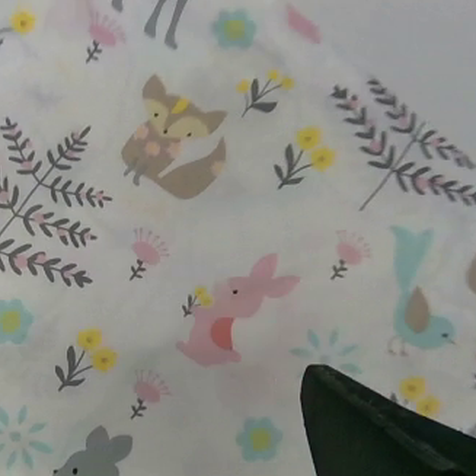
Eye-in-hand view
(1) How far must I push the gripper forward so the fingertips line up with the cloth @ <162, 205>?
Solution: 6.8 inches forward.
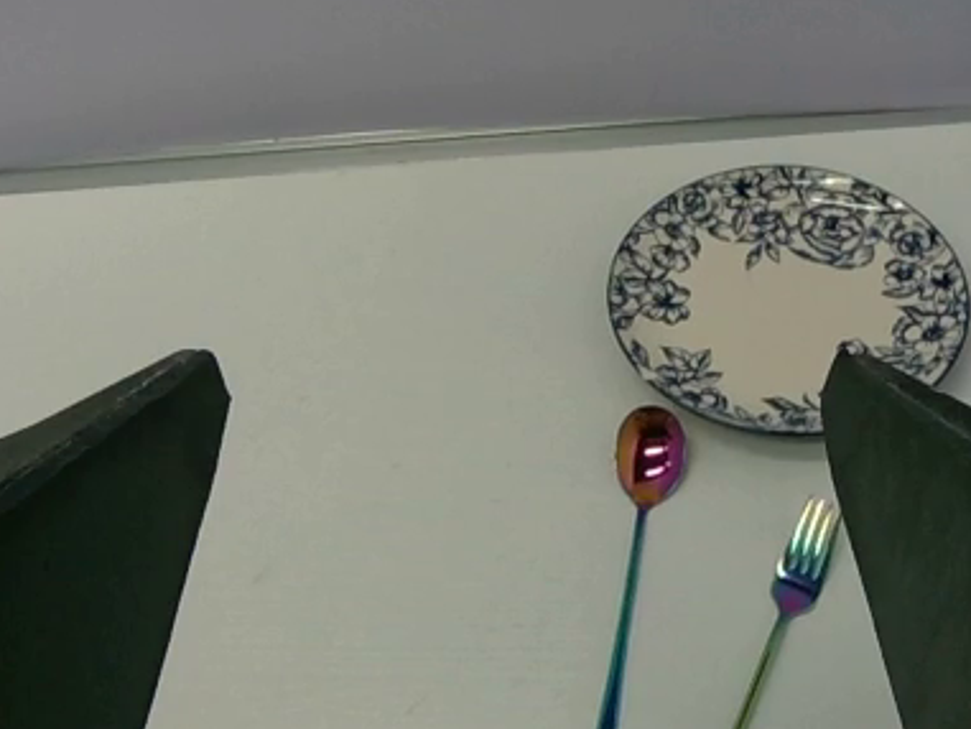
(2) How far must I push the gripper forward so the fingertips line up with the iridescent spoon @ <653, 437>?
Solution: 7.8 inches forward.
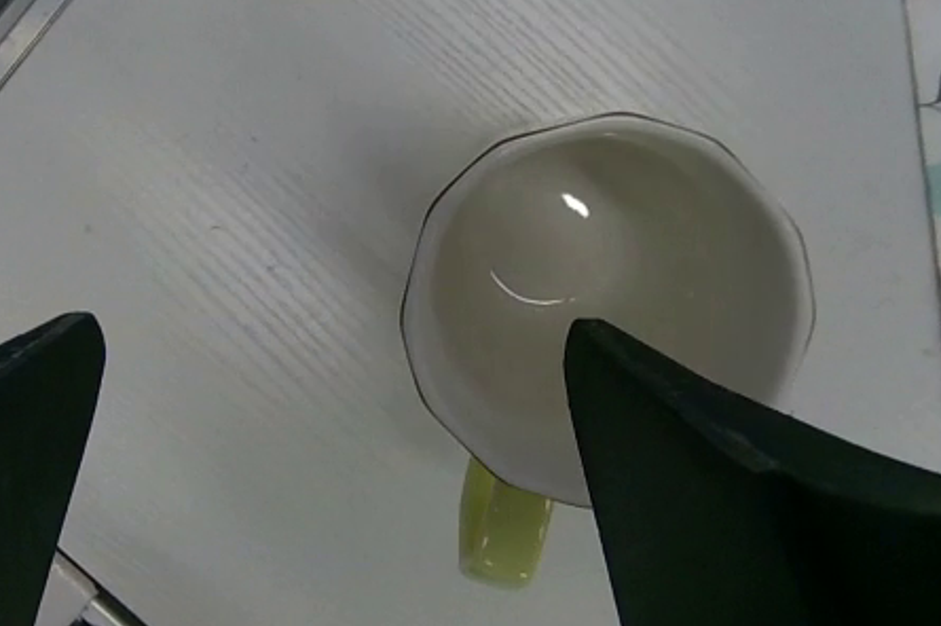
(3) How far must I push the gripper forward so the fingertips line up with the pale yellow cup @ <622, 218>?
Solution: 3.5 inches forward.
